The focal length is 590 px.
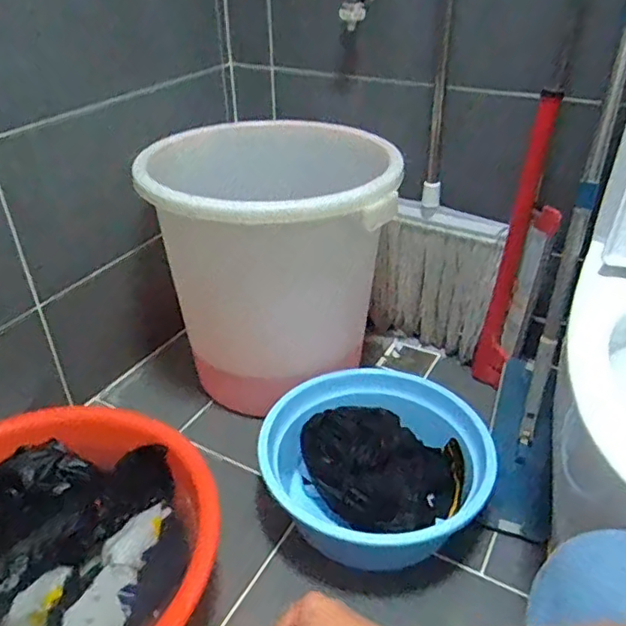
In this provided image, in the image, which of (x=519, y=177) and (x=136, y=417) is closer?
(x=136, y=417)

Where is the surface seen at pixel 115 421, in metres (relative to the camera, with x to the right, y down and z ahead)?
(-0.320, 0.176, 0.950)

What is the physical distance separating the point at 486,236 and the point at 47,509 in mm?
948

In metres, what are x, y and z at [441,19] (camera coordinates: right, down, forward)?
(0.240, -0.548, 1.094)

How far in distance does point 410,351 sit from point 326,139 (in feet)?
1.813

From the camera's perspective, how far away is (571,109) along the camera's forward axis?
1132 mm

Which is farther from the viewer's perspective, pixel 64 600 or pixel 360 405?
pixel 360 405

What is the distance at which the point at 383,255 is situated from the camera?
1415 millimetres

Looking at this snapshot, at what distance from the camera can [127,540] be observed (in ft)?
2.795

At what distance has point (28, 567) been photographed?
2.661 feet

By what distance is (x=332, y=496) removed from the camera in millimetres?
978

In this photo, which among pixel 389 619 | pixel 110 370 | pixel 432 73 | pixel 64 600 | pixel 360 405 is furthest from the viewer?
pixel 110 370

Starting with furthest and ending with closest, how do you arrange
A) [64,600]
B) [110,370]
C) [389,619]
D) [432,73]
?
[110,370]
[432,73]
[389,619]
[64,600]

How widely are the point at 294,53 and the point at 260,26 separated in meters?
0.103

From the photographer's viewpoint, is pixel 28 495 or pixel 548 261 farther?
pixel 548 261

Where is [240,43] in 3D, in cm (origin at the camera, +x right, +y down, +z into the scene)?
(-17.5, -65.1, 141.5)

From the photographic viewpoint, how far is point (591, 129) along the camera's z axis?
116.8cm

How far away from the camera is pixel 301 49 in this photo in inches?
53.27

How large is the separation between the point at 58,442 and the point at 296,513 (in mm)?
425

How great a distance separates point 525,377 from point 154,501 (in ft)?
2.577

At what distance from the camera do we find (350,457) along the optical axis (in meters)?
0.991

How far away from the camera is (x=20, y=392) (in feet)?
3.541

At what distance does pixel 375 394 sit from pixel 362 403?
0.030m
